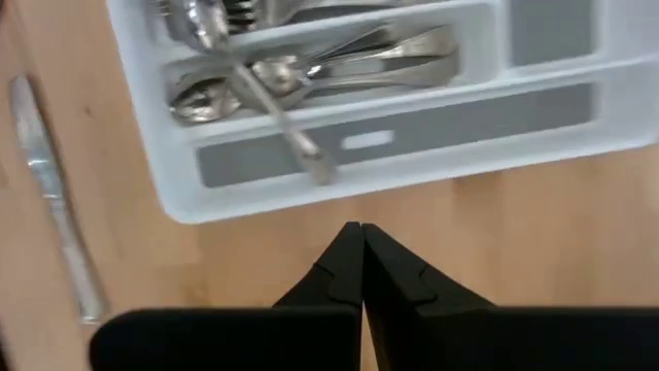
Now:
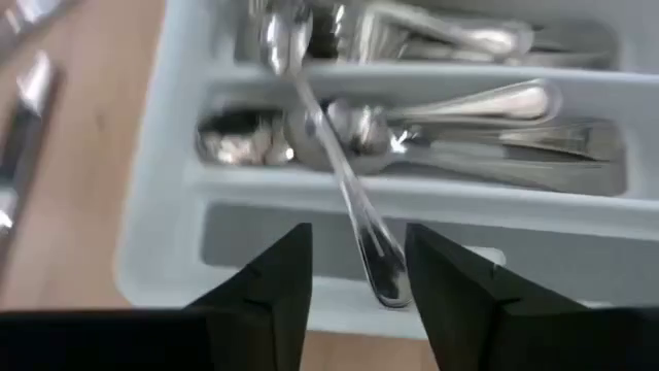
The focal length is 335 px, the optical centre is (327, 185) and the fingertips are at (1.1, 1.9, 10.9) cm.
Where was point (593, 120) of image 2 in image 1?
[433, 27]
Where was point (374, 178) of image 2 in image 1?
[296, 111]
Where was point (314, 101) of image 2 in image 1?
[243, 63]
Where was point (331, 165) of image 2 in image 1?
[266, 108]
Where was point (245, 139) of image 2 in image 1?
[205, 102]
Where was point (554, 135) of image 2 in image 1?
[411, 45]
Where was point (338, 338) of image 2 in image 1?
[308, 207]
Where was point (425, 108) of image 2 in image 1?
[321, 51]
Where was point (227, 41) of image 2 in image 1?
[160, 28]
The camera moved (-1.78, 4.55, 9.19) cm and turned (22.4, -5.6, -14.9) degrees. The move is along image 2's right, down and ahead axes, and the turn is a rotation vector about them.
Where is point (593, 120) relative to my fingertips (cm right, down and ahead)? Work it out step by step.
Match in image 1: (433, 27)
Lens distortion: small
Without the rotation = (433, 27) rotated by (-22.4, 5.6, 14.9) degrees = (479, 198)
Shift in x = 479 - 593 = -114 px
Pixels from centre = 479 - 327 = 152 px
Depth = (focal length * move right - pixels from centre * move ahead) / shift = (335 * (-1.78) - 152 * 9.19) / (-114) = (-596.3 - 1396.88) / (-114) = -1993.18 / (-114) = 17.5 cm
Right of the camera: about 14.1 cm
Down from the camera: about -3.5 cm
From the fingertips = (right, down, depth) - fingertips = (14.1, -3.5, 17.5) - (1.1, 1.9, 10.9) = (13.0, -5.4, 6.6) cm
Would closing now pinch that exact spot? no
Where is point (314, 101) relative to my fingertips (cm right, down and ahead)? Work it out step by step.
Match in image 1: (243, 63)
Lens distortion: small
Without the rotation = (243, 63) rotated by (-22.4, 5.6, 14.9) degrees = (296, 187)
Shift in y = 187 - 101 = 86 px
Pixels from centre = 187 - 185 = 2 px
Depth = (focal length * move down - pixels from centre * move ahead) / shift = (335 * 4.55 - 2 * 9.19) / 86 = (1524.25 - 18.38) / 86 = 1505.87 / 86 = 17.5 cm
Right of the camera = (x - centre x) * depth / focal length = (314 - 327) * 17.5 / 335 = -0.7 cm
Down from the camera = (y - centre y) * depth / focal length = (101 - 185) * 17.5 / 335 = -4.4 cm
From the fingertips = (right, down, depth) - fingertips = (-0.7, -4.4, 17.5) - (1.1, 1.9, 10.9) = (-1.8, -6.3, 6.6) cm
Would closing now pinch that exact spot? no
